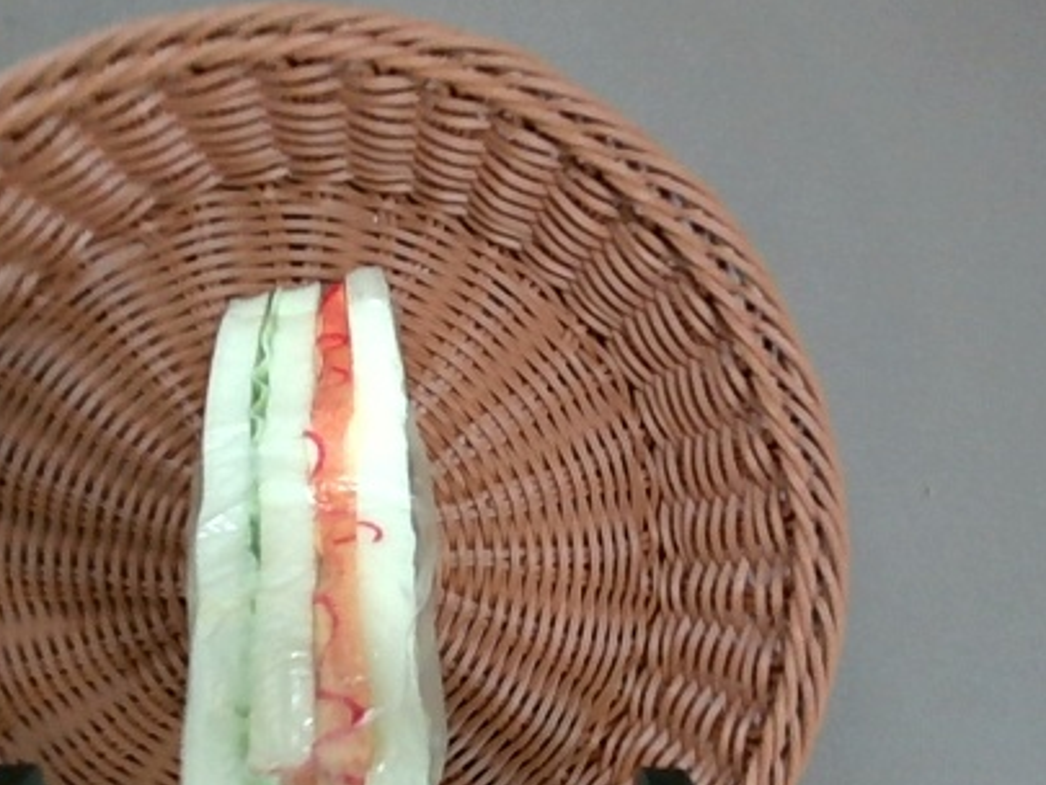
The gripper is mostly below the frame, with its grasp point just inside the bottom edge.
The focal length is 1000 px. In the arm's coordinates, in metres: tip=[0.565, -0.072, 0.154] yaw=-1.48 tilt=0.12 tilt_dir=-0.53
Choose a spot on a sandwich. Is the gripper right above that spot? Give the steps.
Sandwich: pixel (308, 592)
Where the gripper would land: (347, 713)
Error right in the image ≈ -0.008 m
Error up in the image ≈ 0.023 m
Image right, in the arm's axes = (cos(yaw), sin(yaw)) = (cos(-1.48), sin(-1.48)) = (0.091, -0.996)
Image up, in the arm's axes = (-sin(yaw), cos(yaw)) = (0.996, 0.091)
Move = error right * image right + error up * image up = -0.008 * (0.091, -0.996) + 0.023 * (0.996, 0.091) = (0.022, 0.010) m
New position = tip + move = (0.565, -0.072) + (0.022, 0.010) = (0.587, -0.062) m
Length of the move = sqrt(0.022^2 + 0.010^2) = 0.024 m
Lined up (within 0.02 m)? 0.024 >= 0.02, so no
